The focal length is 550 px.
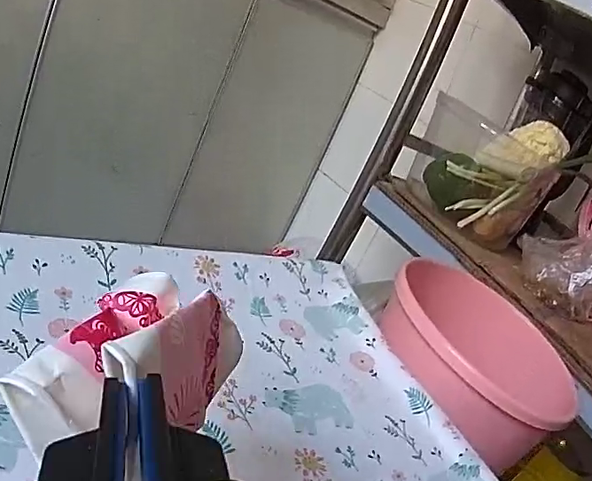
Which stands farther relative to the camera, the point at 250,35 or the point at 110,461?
the point at 250,35

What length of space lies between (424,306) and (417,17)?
0.899 meters

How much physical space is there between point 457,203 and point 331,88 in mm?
662

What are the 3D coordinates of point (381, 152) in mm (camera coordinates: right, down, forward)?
(130, -127, 797)

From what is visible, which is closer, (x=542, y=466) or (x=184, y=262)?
(x=184, y=262)

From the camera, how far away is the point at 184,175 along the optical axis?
1197mm

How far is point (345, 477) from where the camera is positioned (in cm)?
29.6

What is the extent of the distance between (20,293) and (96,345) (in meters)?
0.187

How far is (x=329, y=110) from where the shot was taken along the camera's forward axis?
1.337m

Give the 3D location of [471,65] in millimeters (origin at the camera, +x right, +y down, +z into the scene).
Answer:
(406, -375, 1123)

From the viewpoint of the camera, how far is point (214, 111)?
1144 millimetres

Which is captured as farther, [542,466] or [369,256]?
[369,256]

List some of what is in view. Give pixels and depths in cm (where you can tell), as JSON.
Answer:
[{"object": "pink basin", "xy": [475, 364]}, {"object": "metal rack", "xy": [549, 291], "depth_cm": 64.7}]

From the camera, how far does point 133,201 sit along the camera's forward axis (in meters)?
1.154

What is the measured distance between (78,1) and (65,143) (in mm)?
286

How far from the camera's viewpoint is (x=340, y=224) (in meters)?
0.840

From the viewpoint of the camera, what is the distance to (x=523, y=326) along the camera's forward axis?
57.2cm

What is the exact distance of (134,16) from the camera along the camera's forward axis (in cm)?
91.5
